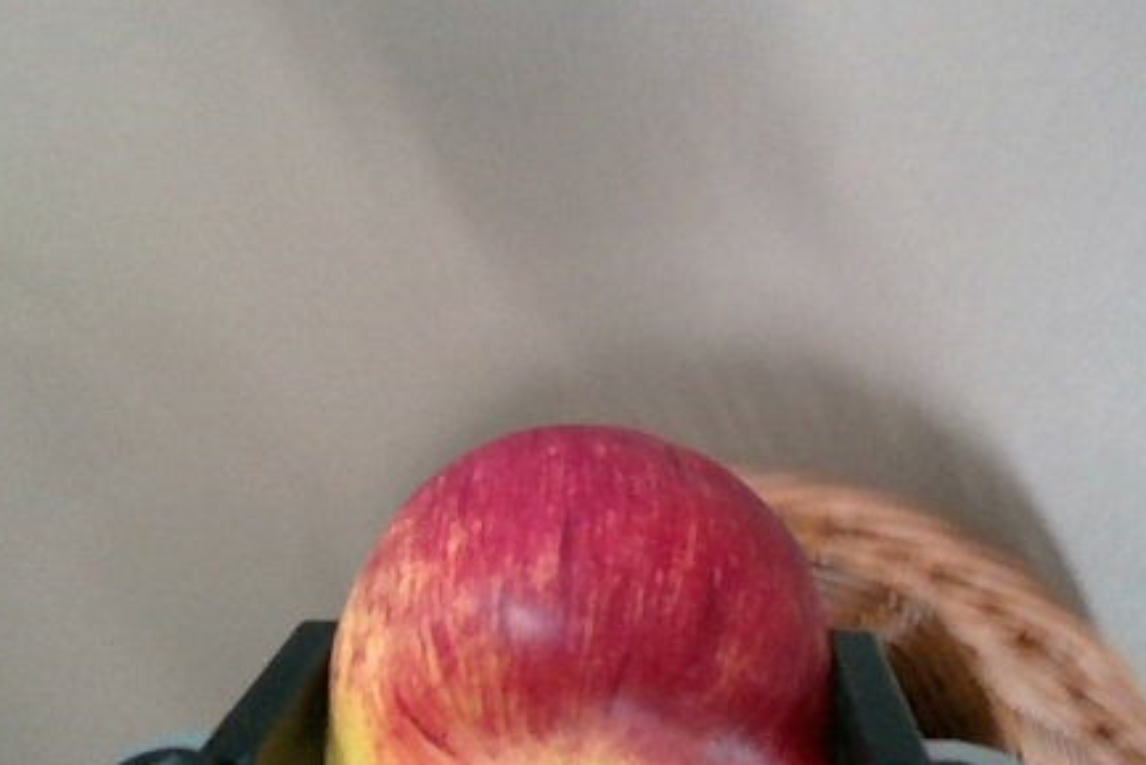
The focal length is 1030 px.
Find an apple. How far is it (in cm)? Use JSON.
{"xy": [580, 737], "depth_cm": 12.5}
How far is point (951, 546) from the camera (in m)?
0.246
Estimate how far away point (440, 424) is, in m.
0.351
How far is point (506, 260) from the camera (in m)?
0.333
